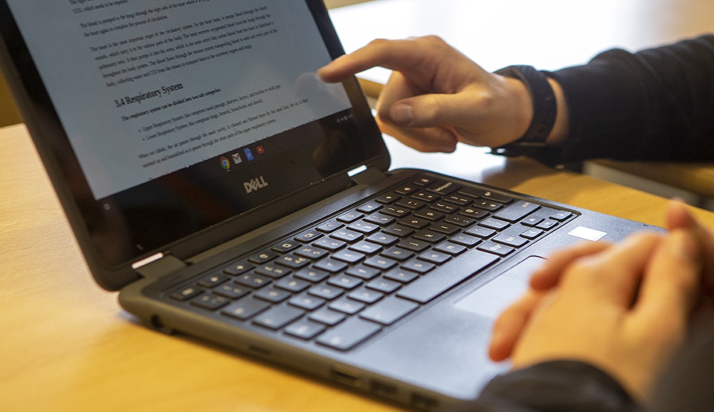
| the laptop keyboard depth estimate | 24.4 inches |
